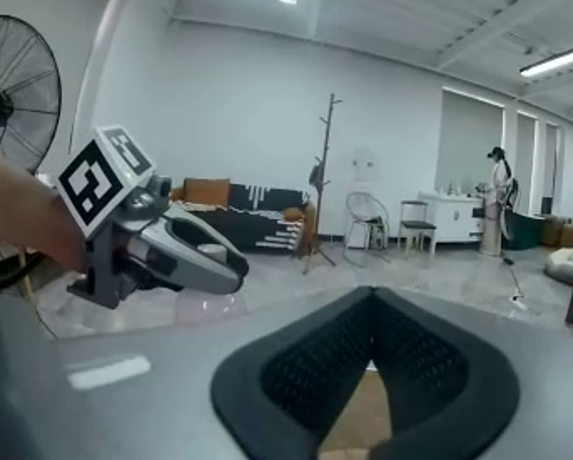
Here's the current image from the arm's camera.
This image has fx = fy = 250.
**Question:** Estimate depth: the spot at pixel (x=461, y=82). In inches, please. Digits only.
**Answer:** 112.7

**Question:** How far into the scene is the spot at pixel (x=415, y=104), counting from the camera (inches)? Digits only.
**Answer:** 116.9

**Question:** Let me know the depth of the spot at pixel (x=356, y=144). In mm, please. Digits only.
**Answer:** 3173

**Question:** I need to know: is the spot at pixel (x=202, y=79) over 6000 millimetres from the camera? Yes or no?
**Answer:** No

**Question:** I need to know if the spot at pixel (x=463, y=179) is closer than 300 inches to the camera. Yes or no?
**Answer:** Yes

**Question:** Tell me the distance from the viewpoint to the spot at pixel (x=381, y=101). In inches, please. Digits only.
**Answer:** 117.8

